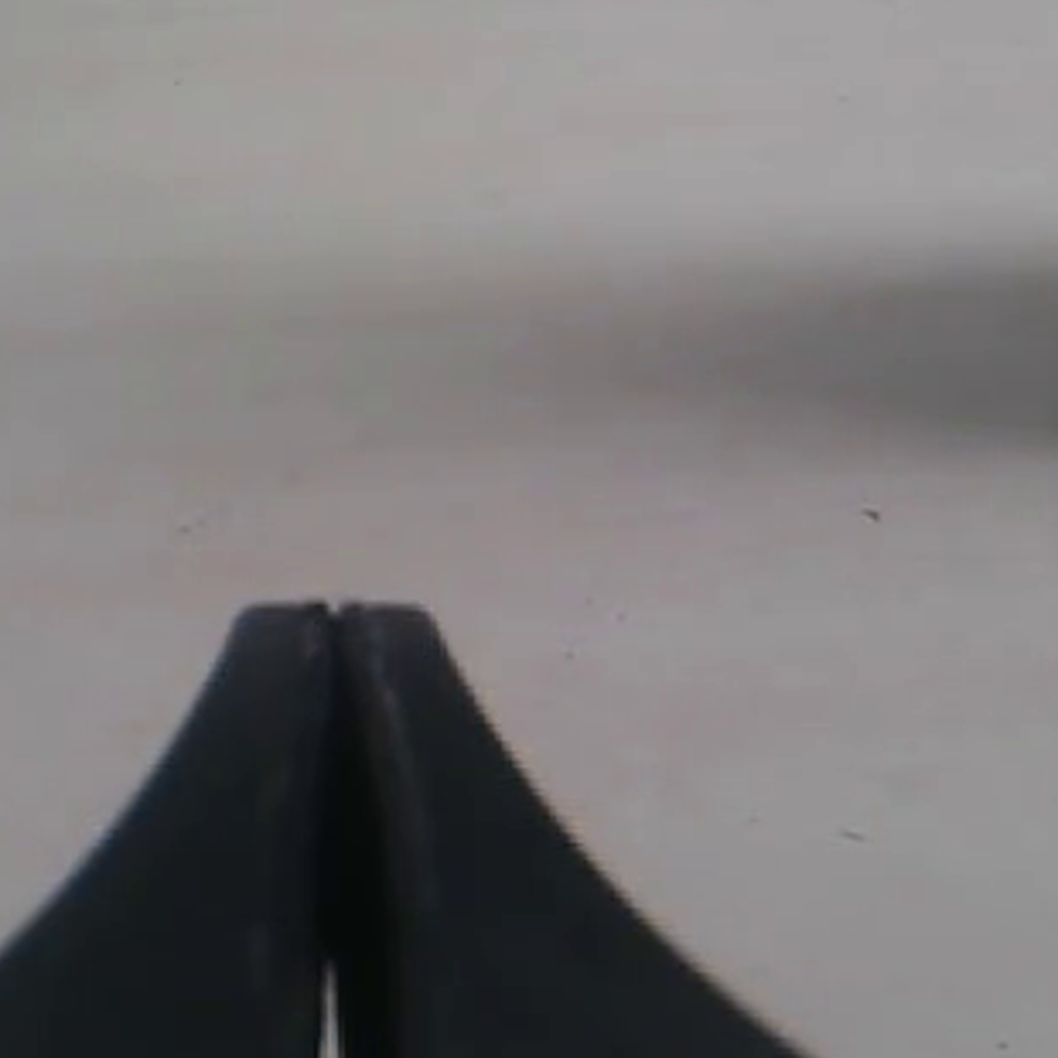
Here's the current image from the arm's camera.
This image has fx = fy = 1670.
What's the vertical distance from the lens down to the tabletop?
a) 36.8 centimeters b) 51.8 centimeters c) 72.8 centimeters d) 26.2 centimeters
d)
